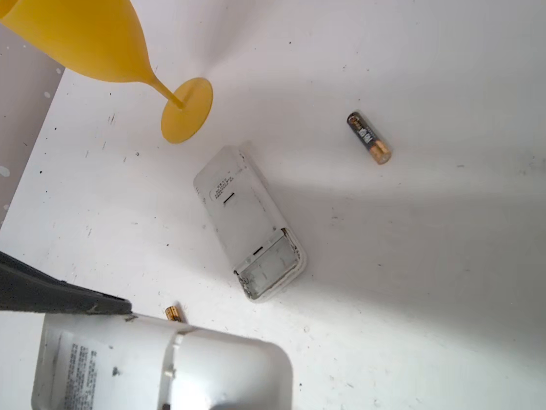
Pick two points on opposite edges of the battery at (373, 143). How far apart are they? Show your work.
Actual size ~ 4.4 cm
Opposite edges: (350, 113), (387, 161)
Apparent size = sqrt((387 - 350)**2 + (161 - 113)**2) = 61 px
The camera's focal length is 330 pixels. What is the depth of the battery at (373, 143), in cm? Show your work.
Distance from the camera = focal length * actual size / apparent size = 330 * 4.4 / 61 = 23.8 cm
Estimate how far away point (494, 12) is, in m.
0.21
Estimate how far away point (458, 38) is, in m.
0.22
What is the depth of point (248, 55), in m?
0.33
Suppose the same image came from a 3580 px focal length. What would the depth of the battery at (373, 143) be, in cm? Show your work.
Distance from the camera = focal length * actual size / apparent size = 3580 * 4.4 / 61 = 258.2 cm
